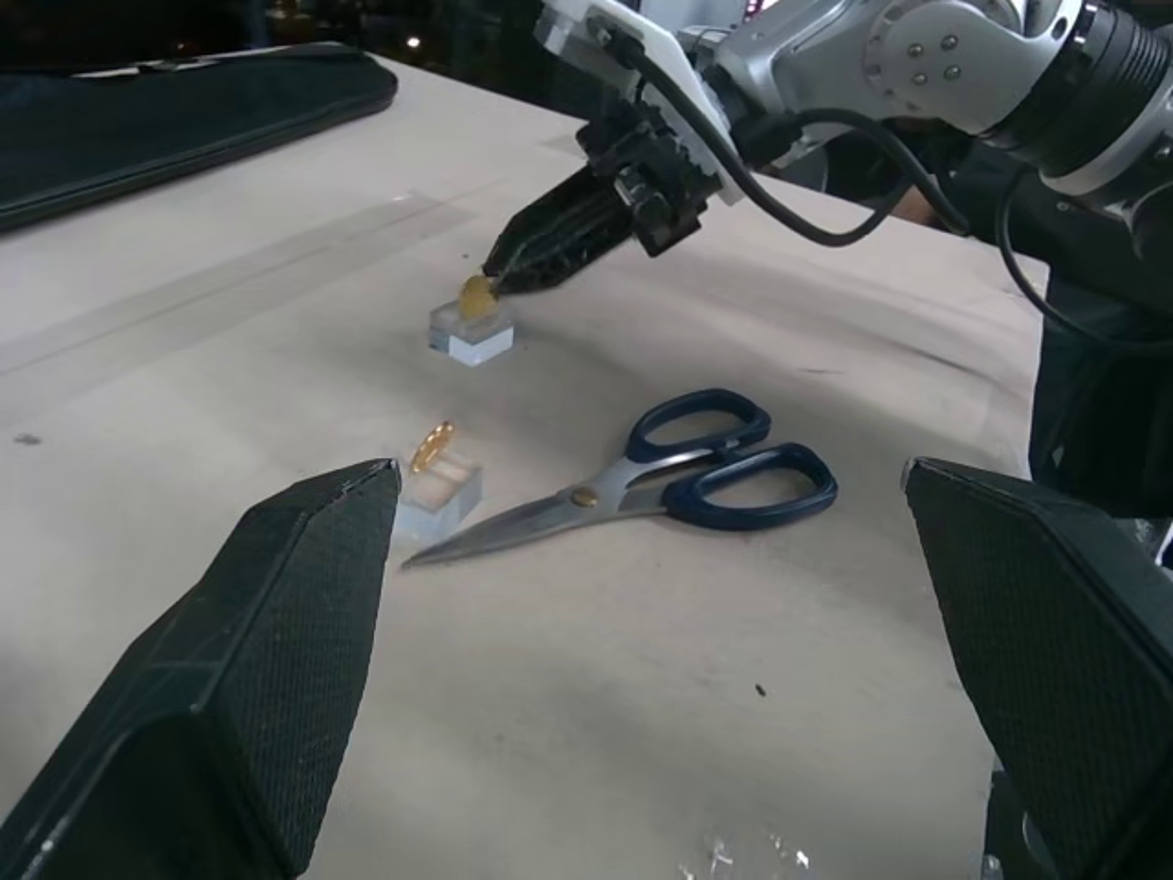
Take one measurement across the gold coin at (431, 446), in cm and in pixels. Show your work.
True size ≈ 2.1 cm
Endpoints: (411, 469), (452, 424)
Apparent size = √((452 − 411)² + (469 − 424)²) = 61 px
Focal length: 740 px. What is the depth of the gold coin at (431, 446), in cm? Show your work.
Distance from the camera = focal length × true size ÷ apparent size = 740 × 2.1 ÷ 61 = 25.5 cm
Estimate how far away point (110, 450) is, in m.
0.264
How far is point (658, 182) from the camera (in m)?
0.284
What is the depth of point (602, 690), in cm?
21.4
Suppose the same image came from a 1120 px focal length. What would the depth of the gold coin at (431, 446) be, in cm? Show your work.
Distance from the camera = focal length × true size ÷ apparent size = 1120 × 2.1 ÷ 61 = 38.6 cm
